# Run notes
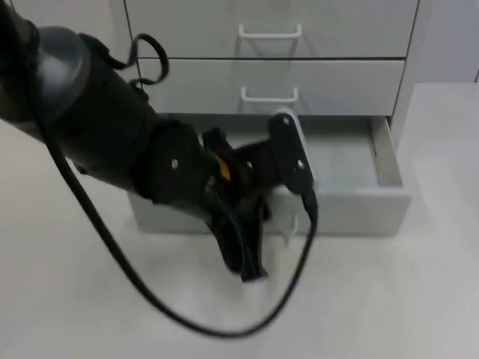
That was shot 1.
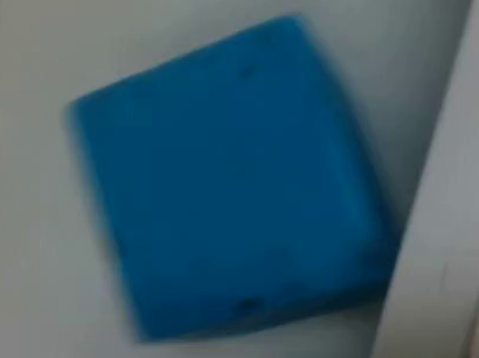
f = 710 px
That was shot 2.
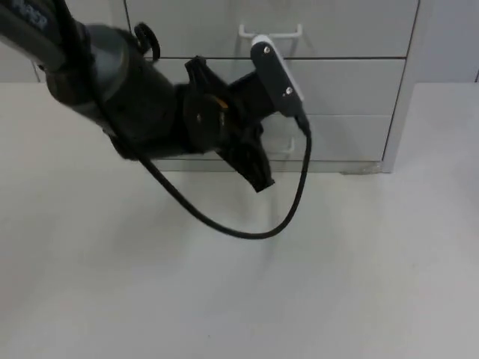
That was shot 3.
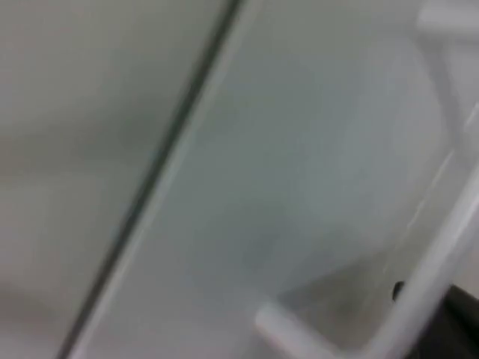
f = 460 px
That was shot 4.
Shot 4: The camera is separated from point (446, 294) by 4 inches.
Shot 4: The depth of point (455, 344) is 3 inches.
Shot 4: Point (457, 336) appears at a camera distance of 3 inches.
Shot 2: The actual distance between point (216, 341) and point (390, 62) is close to 3 inches.
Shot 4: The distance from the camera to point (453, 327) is 4 inches.
